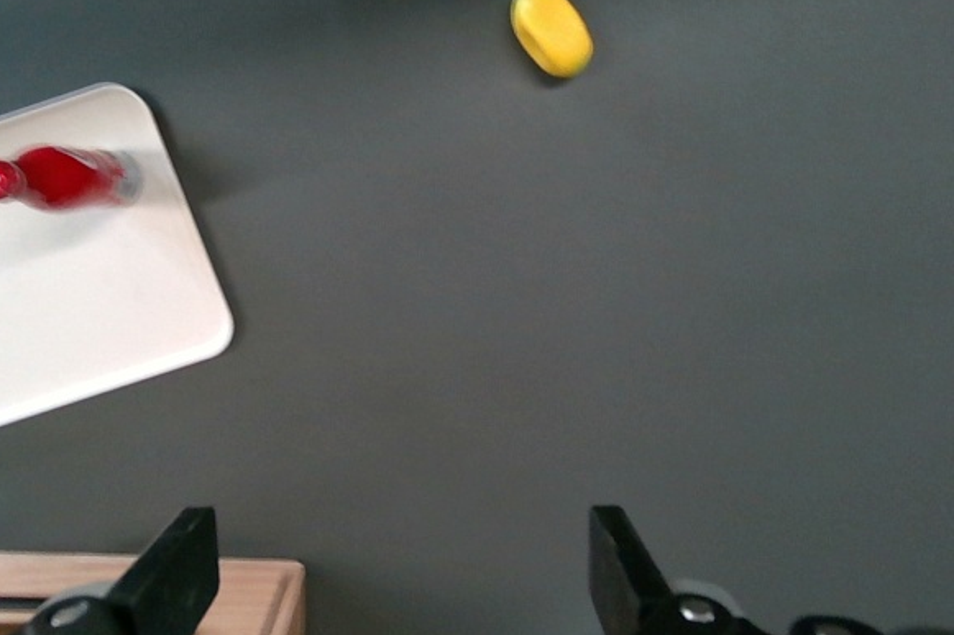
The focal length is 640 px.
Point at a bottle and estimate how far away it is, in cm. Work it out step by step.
Position in the image: (51, 178)
Edge pixels: (50, 146), (50, 209)
Span in the image = 209 - 146 = 63 px
Actual span ~ 4.4 cm
Distance = focal length * actual span / span in the image = 640 * 4.4 / 63 = 44.7 cm
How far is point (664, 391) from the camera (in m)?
0.653
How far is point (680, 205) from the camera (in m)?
0.618
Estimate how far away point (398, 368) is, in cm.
62.8
